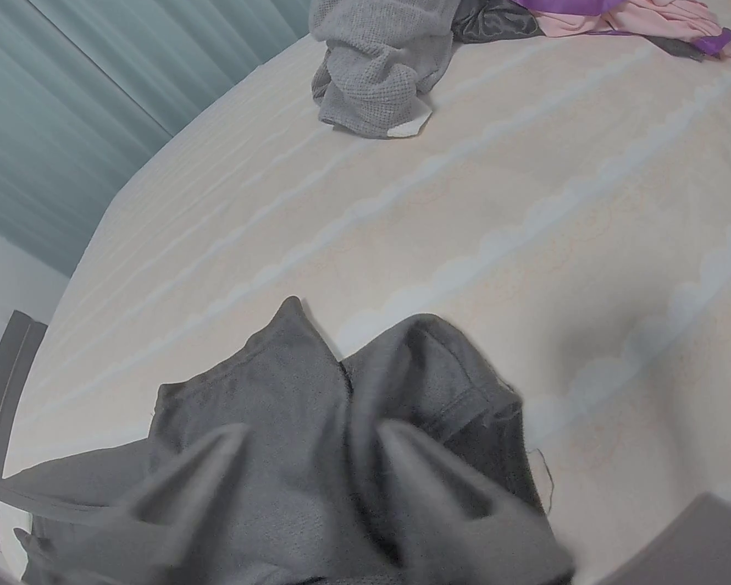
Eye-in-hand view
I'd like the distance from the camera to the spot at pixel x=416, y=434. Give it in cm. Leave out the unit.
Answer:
9.4
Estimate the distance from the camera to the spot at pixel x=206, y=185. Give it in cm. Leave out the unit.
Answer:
35.9
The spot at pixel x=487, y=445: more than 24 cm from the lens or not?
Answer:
No
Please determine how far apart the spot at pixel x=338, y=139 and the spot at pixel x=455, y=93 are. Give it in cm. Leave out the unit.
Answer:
11.8
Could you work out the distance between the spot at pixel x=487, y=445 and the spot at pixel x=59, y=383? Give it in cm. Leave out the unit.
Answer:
60.2
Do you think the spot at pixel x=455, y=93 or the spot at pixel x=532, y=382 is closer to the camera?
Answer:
spot at pixel x=532, y=382
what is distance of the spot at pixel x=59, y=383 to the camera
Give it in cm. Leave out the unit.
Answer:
29.8
